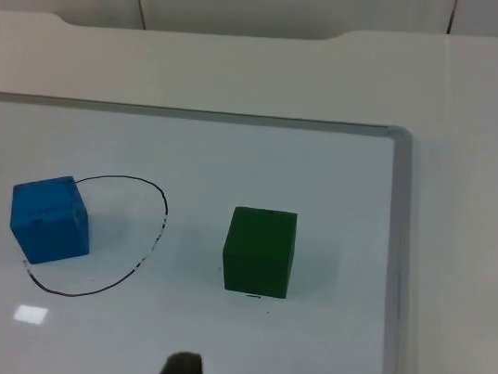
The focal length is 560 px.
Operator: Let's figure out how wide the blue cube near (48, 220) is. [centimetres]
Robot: about 6.4 cm
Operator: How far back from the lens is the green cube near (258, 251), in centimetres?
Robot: about 40.8 cm
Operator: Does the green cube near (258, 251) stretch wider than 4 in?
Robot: no
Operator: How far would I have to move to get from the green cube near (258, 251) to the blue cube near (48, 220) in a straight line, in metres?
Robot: about 0.167 m
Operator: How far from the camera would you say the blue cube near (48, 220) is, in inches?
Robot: about 17.5 in
